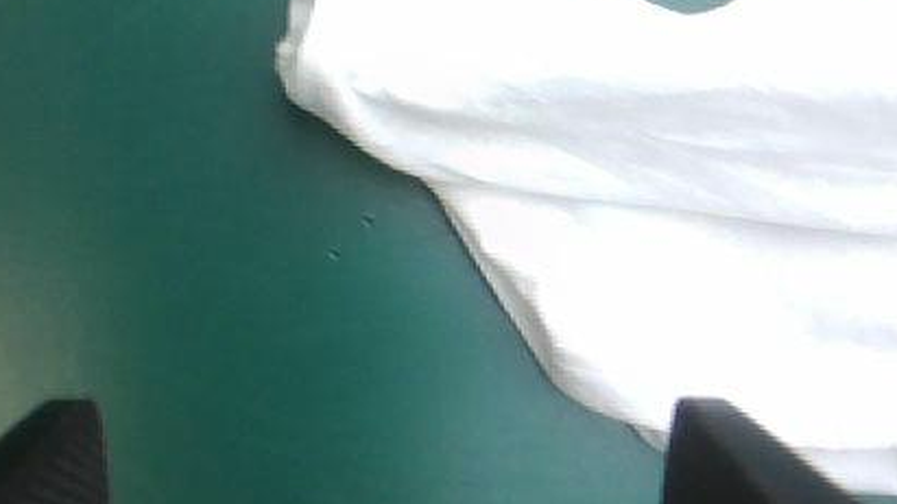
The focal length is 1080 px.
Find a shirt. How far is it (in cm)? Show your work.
Position in the image: (745, 136)
Edge pixels: (664, 446), (715, 8)
Size in the image = sqrt((715 - 664)^2 + (446 - 8)^2) = 441 px
Physical size: about 12.3 cm
Depth = focal length * physical size / size in the image = 1080 * 12.3 / 441 = 30.1 cm
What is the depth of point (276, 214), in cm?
30.8
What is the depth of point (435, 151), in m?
0.28
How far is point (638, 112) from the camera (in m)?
0.28
